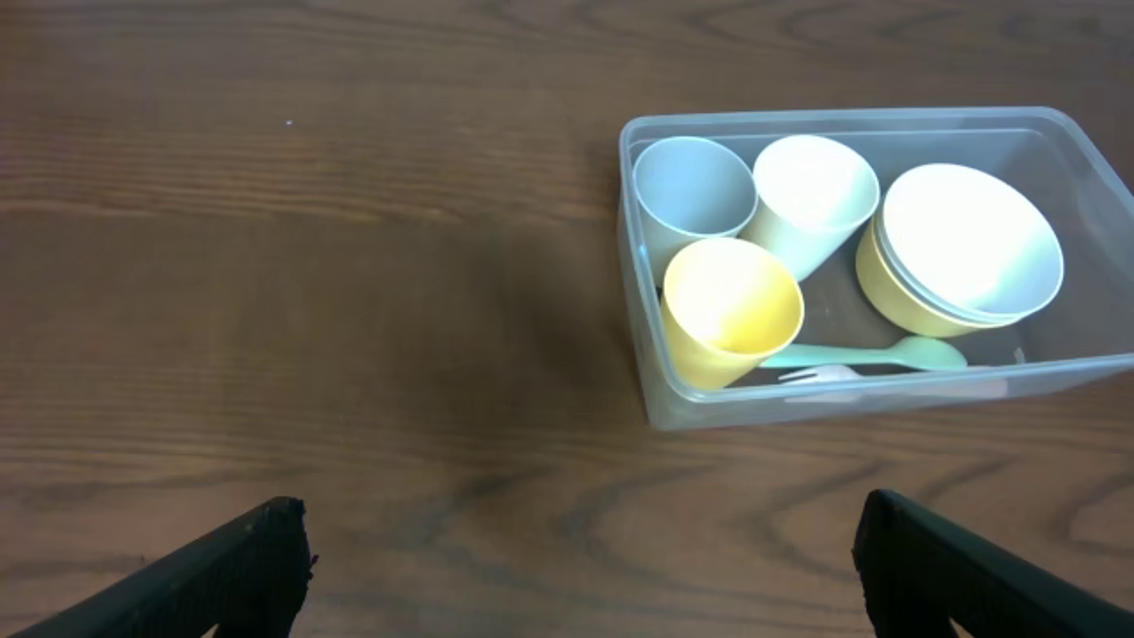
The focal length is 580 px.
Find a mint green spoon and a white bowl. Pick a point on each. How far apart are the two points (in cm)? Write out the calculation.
Mint green spoon: at (924, 353), depth ≈ 39.4 cm
White bowl: at (970, 245), depth ≈ 40.7 cm
Gap in the image plane ≈ 8.7 cm
Depth gap = 40.7 - 39.4 = 1.3 cm
Total distance = √(gap in the image plane² + depth gap²) = √(8.7² + 1.3²) = 8.8 cm
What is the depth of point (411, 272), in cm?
40.9
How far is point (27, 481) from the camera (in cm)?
32.7
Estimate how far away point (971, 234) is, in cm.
40.6
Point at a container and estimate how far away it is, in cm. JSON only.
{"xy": [1046, 140], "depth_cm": 38.5}
